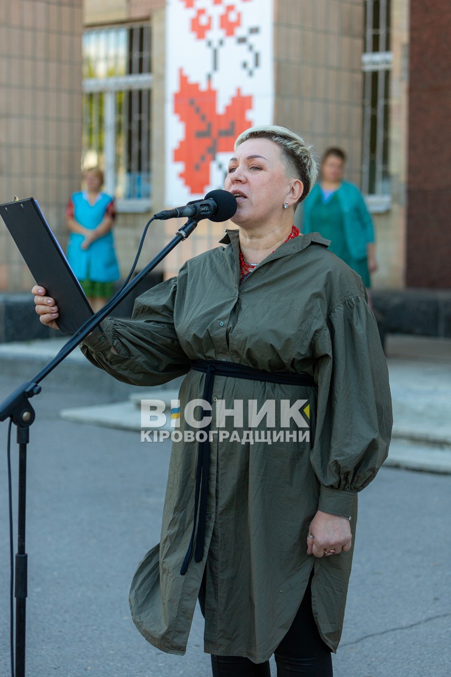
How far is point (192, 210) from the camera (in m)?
4.77
